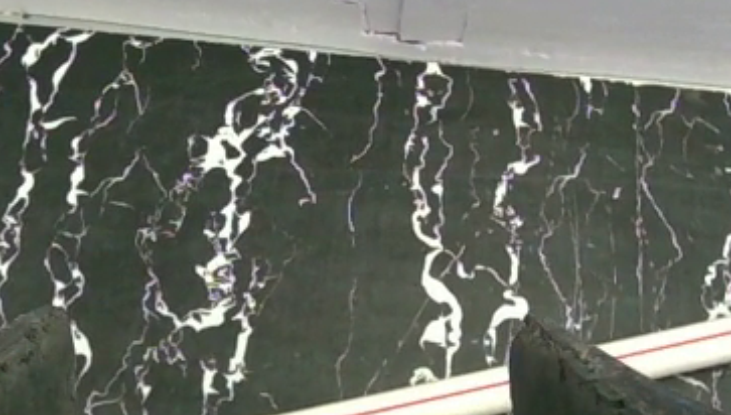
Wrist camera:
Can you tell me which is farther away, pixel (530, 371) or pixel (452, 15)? pixel (452, 15)
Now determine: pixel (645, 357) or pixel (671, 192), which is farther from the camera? pixel (671, 192)
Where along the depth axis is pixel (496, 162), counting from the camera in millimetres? approximately 576 mm
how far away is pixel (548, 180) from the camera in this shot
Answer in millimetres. approximately 570 mm
